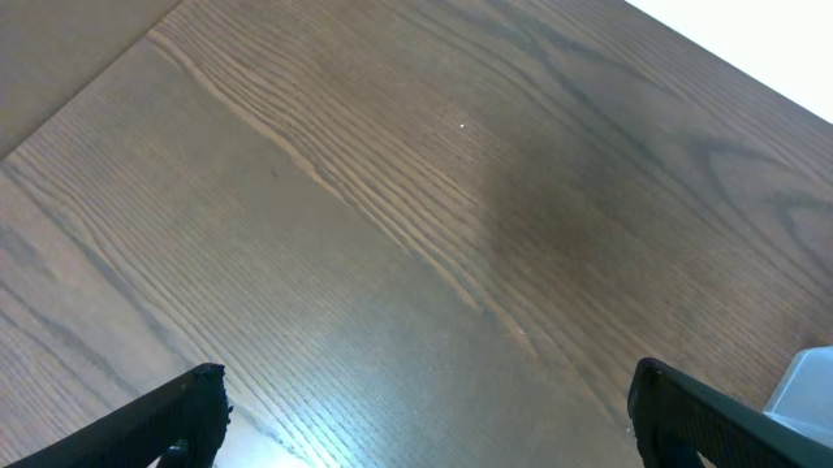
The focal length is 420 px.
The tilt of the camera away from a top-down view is 14 deg.
